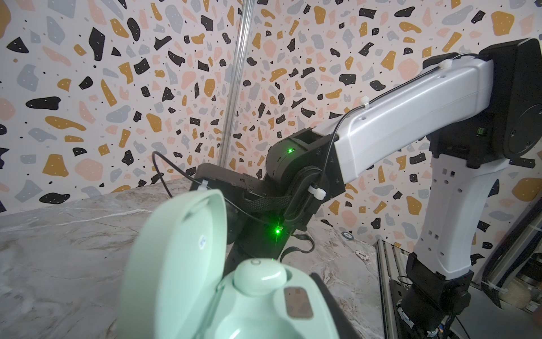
**Question:** I need to know which is nearer the camera, the spot at (353, 41) or the spot at (47, 290). Reply in plain English.
**Answer:** The spot at (47, 290), I think.

**Question:** For this image, determine the depth of the spot at (184, 106). Use cm. Reply in plain English.
**Answer:** I'd say 66.6 cm.

**Question:** What depth does the camera see the spot at (165, 94) at (cm)? Reply in plain English.
**Answer:** About 59.5 cm from the camera.

**Question:** How far does the camera sit from the spot at (329, 181) (cm)? Reply in plain English.
**Answer:** That's 18.6 cm.

**Question:** the spot at (71, 176) vs the spot at (249, 250), which is further away
Reply in plain English.
**Answer:** the spot at (71, 176)

**Question:** Distance between the spot at (249, 250) and the spot at (329, 181) please
Use cm. Reply in plain English.
**Answer:** Around 10.9 cm.

